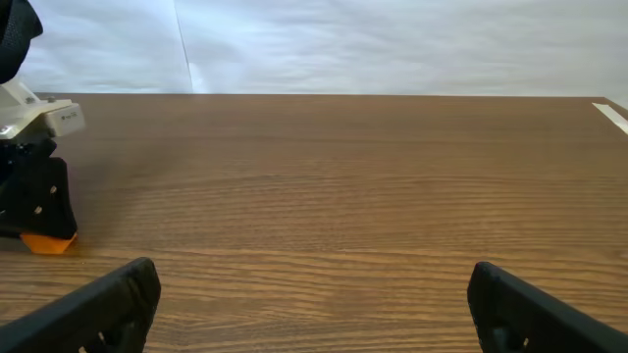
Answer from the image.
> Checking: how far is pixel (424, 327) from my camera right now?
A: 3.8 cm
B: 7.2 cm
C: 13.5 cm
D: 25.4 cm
D
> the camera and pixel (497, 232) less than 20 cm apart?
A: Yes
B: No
B
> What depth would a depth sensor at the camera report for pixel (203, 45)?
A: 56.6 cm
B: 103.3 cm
A
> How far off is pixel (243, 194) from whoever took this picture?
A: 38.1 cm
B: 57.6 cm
A
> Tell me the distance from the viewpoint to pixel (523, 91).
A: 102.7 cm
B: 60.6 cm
B
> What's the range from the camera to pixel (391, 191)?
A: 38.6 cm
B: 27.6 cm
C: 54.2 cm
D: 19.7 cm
A
